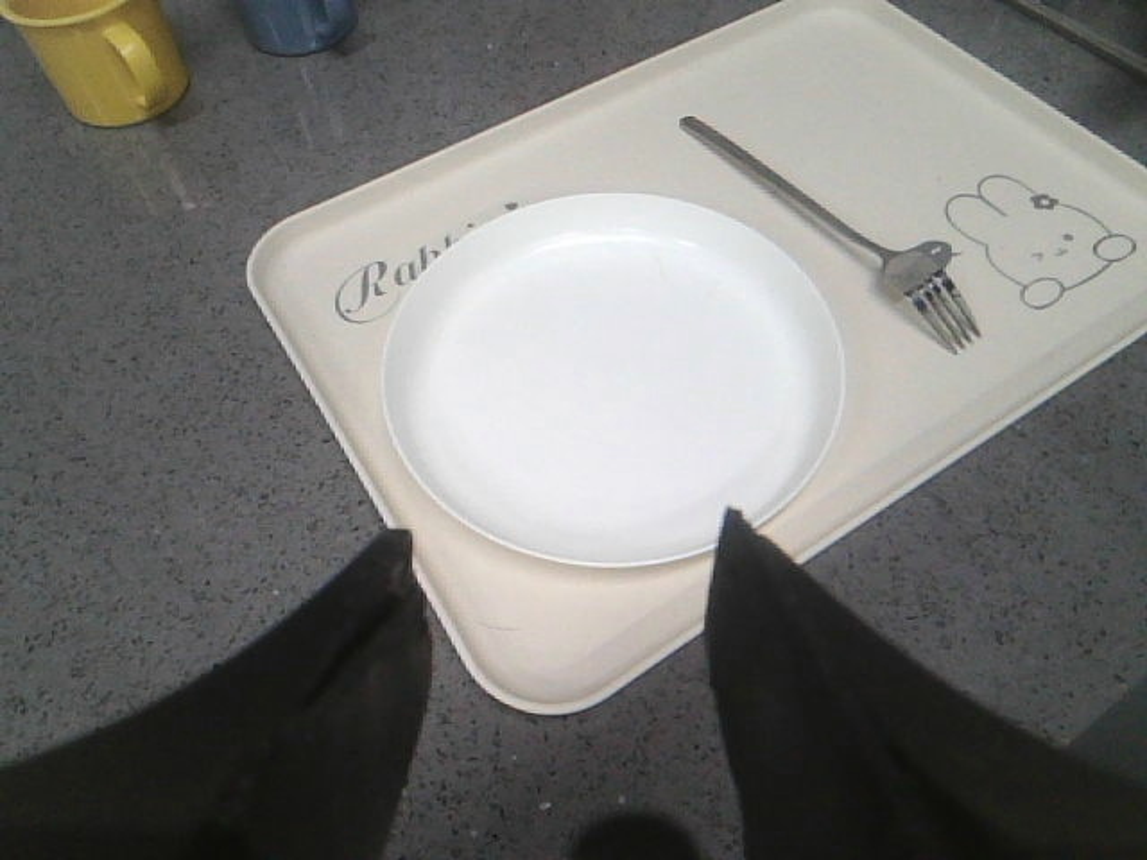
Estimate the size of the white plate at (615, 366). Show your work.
Actual span ≈ 18.2 cm
Edges: (382, 379), (843, 379)
Apparent span = 843 - 382 = 461 px
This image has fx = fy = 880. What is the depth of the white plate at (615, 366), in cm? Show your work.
Distance = focal length × actual span / apparent span = 880 × 18.2 / 461 = 34.7 cm
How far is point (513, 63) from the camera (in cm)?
50.1
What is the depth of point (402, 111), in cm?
48.0
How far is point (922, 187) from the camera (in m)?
0.423
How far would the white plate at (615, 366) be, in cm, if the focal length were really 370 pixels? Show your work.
Distance = focal length × actual span / apparent span = 370 × 18.2 / 461 = 14.6 cm
